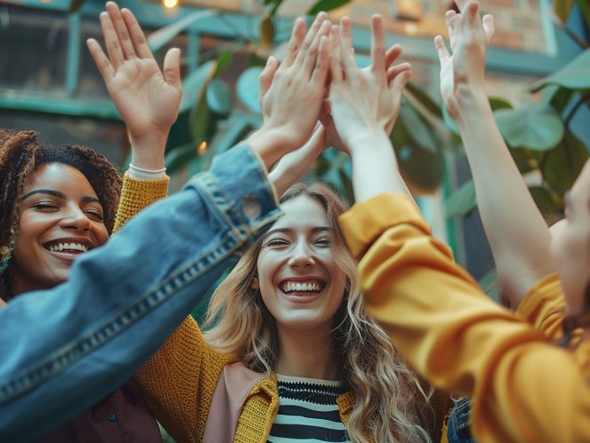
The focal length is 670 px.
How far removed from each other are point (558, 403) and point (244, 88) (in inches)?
66.9

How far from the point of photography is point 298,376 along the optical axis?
4.72 ft

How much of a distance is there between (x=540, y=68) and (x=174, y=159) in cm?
204

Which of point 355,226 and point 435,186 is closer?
point 355,226

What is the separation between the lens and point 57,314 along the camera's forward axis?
73 centimetres

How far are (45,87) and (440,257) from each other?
2.50 metres

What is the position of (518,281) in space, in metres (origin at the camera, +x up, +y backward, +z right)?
(-0.09, -1.03, 0.35)

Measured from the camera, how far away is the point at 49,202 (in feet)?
4.12

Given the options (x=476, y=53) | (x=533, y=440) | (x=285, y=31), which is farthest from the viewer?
(x=285, y=31)

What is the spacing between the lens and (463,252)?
307 cm

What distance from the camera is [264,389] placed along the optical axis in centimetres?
134

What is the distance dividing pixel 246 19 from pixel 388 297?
2538mm

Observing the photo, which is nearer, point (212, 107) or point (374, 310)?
point (374, 310)

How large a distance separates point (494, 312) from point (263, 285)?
81cm

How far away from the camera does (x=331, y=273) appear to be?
1.46 m

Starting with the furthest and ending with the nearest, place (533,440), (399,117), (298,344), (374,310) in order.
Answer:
(399,117)
(298,344)
(374,310)
(533,440)

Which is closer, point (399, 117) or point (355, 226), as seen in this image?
point (355, 226)

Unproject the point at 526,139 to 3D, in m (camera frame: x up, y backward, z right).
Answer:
(0.24, -1.92, 0.67)

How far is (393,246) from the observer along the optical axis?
0.78m

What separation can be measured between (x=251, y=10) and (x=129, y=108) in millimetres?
2096

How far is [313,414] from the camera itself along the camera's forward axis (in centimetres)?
134

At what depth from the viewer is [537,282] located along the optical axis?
3.33 feet

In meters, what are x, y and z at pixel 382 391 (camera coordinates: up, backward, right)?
(-0.35, -1.39, 0.18)
